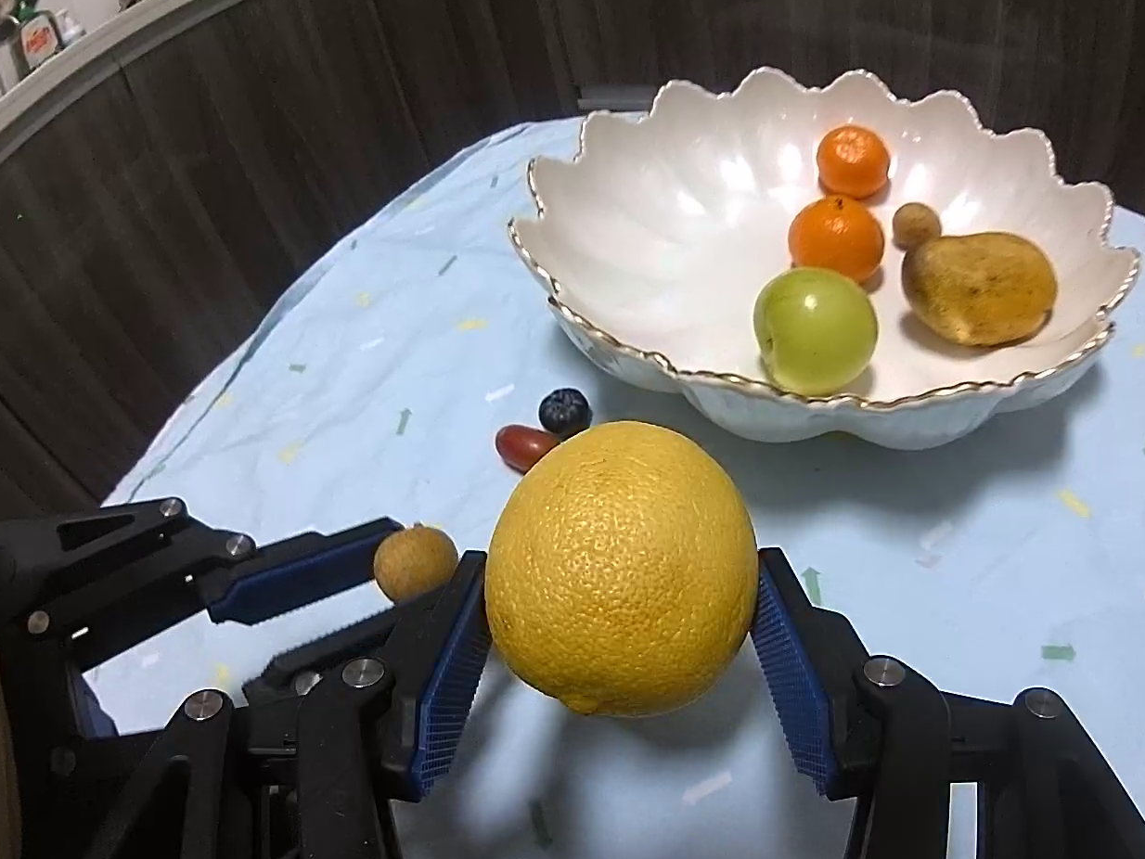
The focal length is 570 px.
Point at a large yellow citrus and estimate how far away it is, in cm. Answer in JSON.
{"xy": [620, 577], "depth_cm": 8.8}
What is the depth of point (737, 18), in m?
0.527
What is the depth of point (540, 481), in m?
0.106
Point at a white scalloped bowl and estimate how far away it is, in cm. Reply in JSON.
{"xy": [656, 238], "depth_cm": 30.2}
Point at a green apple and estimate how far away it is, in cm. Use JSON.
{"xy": [810, 318], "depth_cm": 19.0}
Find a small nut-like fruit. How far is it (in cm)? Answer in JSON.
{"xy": [414, 560], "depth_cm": 13.2}
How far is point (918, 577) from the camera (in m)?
0.166
